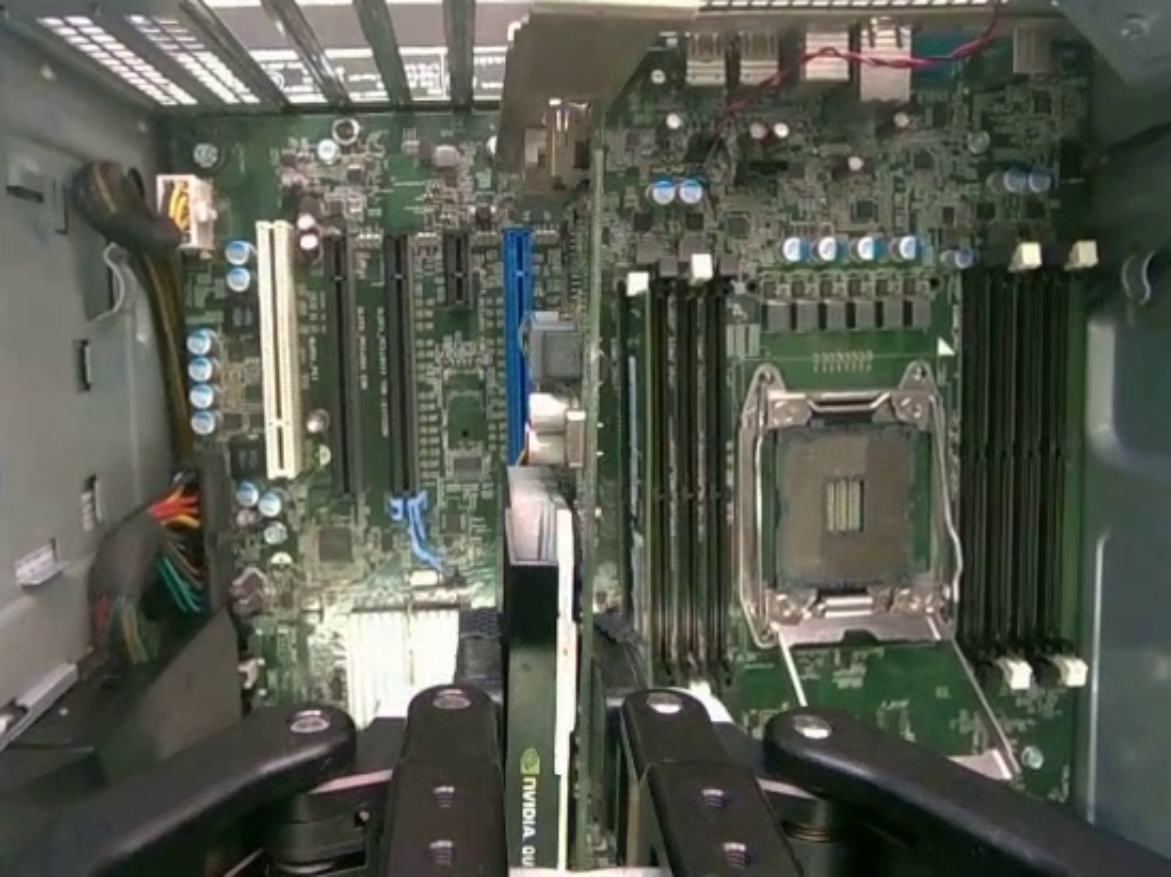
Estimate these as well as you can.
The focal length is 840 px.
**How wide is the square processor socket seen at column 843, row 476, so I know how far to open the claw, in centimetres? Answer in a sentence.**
Width-wise, the square processor socket seen at column 843, row 476 comes in at 5.0 cm.

